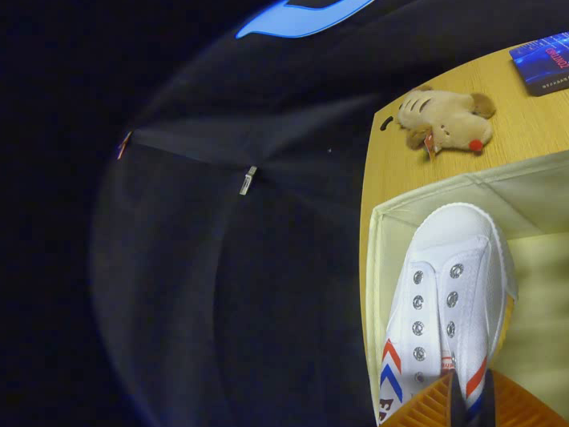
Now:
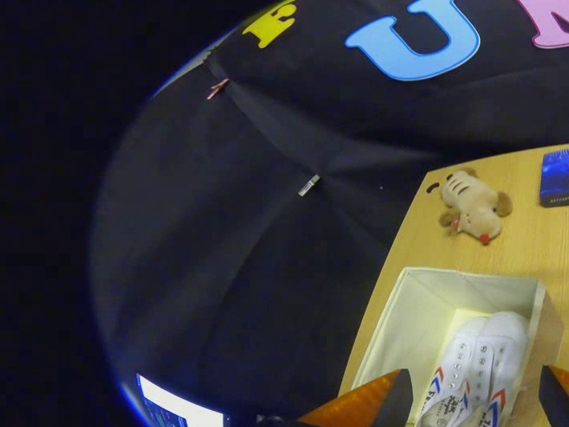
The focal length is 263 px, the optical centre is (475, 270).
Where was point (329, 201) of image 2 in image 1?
[277, 187]
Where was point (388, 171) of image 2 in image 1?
[330, 130]
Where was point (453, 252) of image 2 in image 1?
[443, 179]
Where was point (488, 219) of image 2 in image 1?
[472, 123]
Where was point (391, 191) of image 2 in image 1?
[341, 150]
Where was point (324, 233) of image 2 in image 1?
[285, 221]
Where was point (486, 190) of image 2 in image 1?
[455, 95]
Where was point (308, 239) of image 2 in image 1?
[271, 235]
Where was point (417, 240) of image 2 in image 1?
[387, 182]
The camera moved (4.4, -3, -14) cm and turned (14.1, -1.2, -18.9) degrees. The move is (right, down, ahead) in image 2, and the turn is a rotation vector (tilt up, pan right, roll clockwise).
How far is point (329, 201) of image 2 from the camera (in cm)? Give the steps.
In image 1: (277, 187)
Lens distortion: too large to triangulate
Depth by eye: about 84.1 cm
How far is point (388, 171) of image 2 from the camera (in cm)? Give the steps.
In image 1: (330, 130)
Lens distortion: too large to triangulate
Depth by eye: about 86.5 cm
